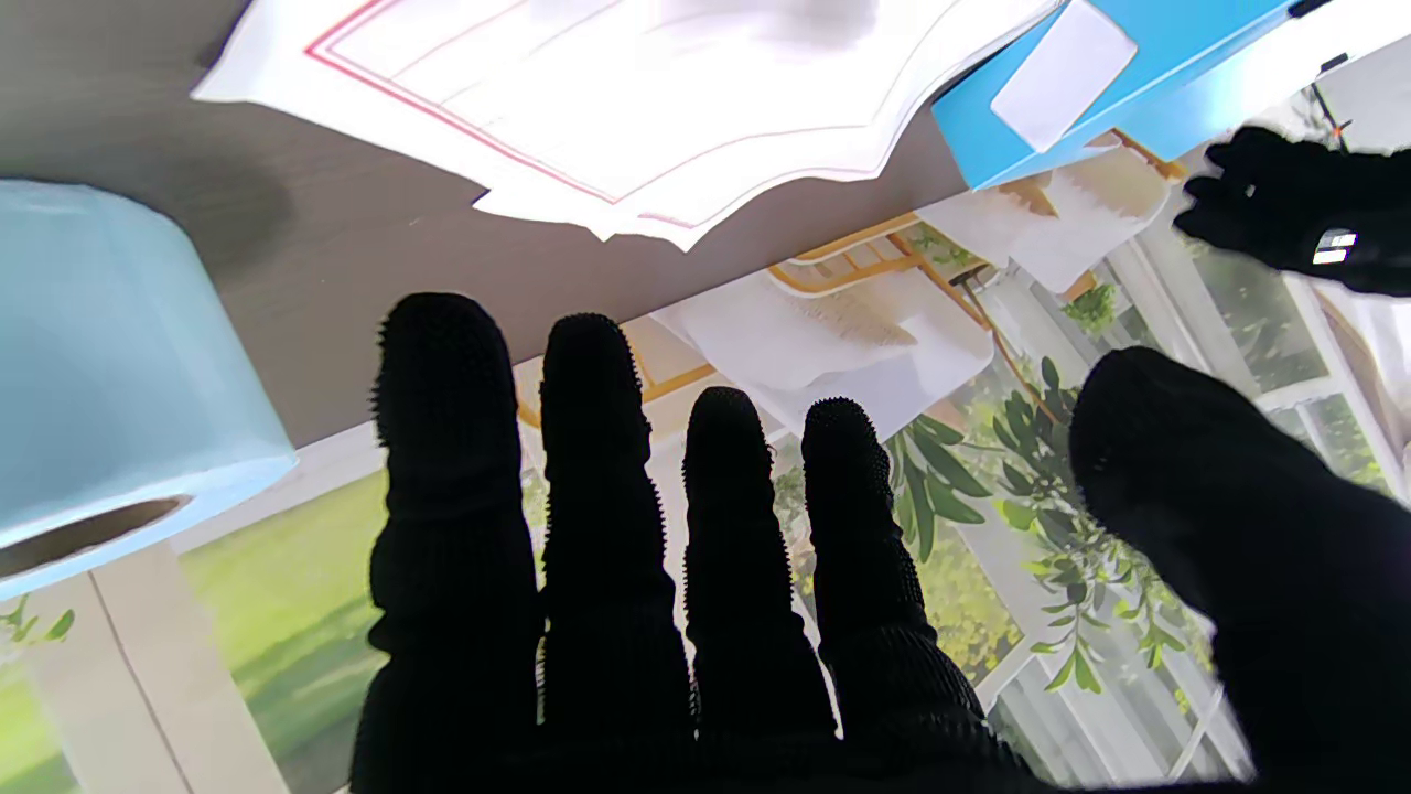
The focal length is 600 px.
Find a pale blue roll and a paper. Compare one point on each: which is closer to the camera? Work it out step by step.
Pale blue roll: at (139, 420), depth ≈ 11.0 cm
Paper: at (1085, 51), depth ≈ 29.3 cm
Compare the depths: 11.0 < 29.3
Answer: pale blue roll
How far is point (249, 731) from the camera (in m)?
0.361
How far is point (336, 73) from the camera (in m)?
0.123
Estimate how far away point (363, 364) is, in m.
0.313
